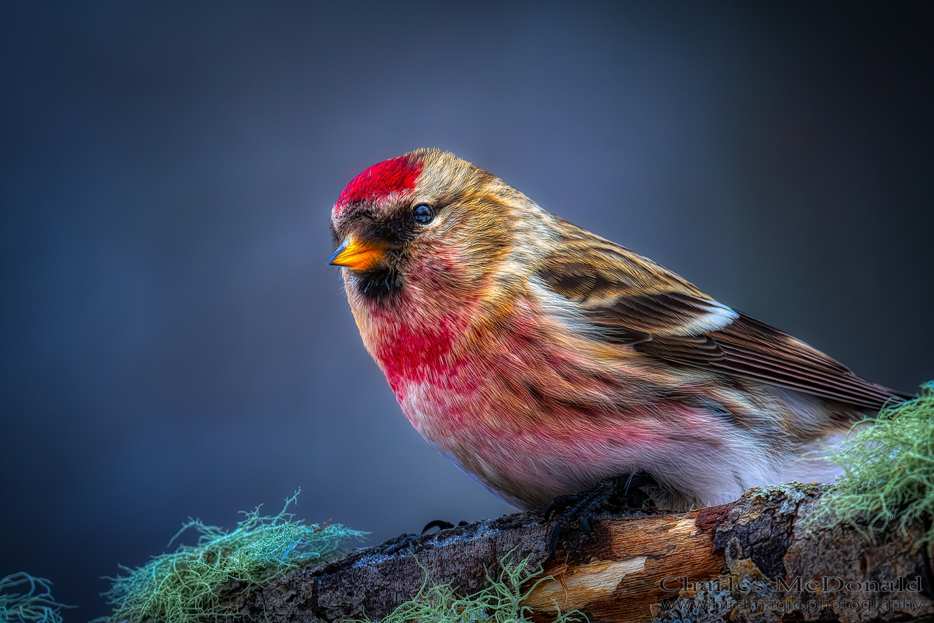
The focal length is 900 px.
From the lens, the small bird at (573, 350) is about 14.5 cm away.
The distance of the surface at (408, 336) from the small bird at (573, 350) is about 2.8 cm.
From where the picture was taken, the surface at (386, 299) is about 15.5 cm away.
The camera depth at the surface at (408, 336) is 15.1 cm.
